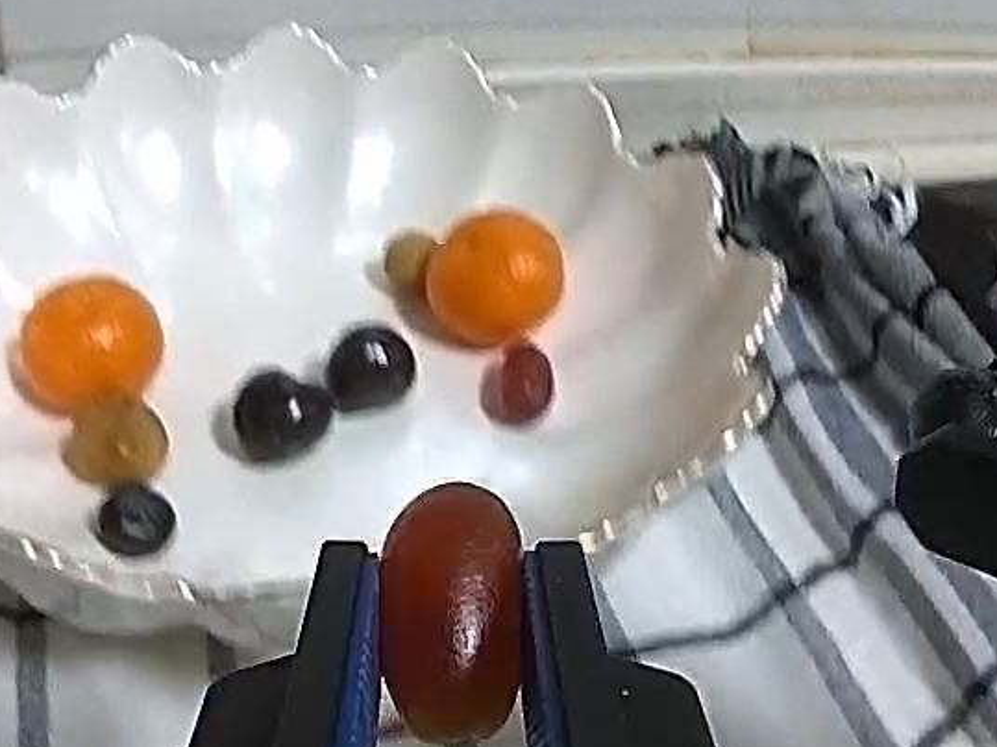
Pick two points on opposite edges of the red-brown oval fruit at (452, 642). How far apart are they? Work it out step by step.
Real size ~ 2.9 cm
Edges: (452, 485), (452, 744)
Apparent size = 744 - 485 = 259 px
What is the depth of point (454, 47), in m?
0.44
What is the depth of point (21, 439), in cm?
32.4
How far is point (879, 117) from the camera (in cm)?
55.6
